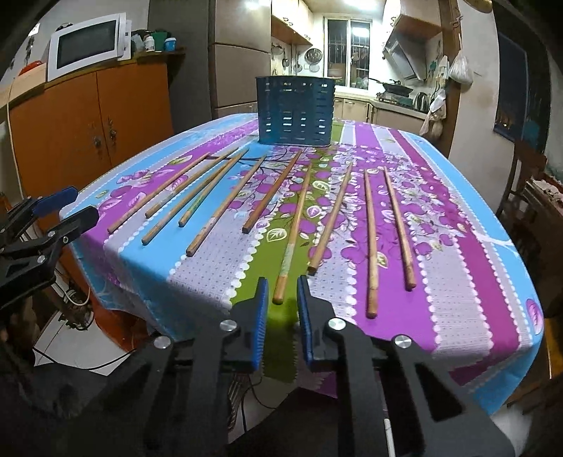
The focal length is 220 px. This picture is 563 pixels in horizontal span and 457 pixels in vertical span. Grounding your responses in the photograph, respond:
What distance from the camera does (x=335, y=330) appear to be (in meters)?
0.074

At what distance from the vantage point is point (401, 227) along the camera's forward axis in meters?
0.190

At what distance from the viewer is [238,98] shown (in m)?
0.995

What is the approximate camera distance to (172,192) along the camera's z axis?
24.9cm

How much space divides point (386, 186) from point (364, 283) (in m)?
0.178

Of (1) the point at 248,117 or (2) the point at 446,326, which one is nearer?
(2) the point at 446,326

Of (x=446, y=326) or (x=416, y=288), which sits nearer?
(x=446, y=326)

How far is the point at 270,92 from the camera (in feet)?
1.107

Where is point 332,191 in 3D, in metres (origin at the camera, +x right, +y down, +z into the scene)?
(0.060, -0.050, 0.254)

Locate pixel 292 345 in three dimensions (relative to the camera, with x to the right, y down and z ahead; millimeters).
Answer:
(6, 74, 127)

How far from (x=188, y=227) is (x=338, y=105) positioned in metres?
3.226

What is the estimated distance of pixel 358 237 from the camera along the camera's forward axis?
0.612 ft

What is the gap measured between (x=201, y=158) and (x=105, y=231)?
0.683 ft

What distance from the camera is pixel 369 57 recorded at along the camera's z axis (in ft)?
7.932

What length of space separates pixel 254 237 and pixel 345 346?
13.5cm

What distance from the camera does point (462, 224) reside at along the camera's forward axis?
7.98 inches

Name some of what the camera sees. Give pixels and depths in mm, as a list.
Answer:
- blue holder (296, 110): 351 mm
- tablecloth (458, 225): 202 mm

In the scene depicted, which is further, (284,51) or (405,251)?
(284,51)
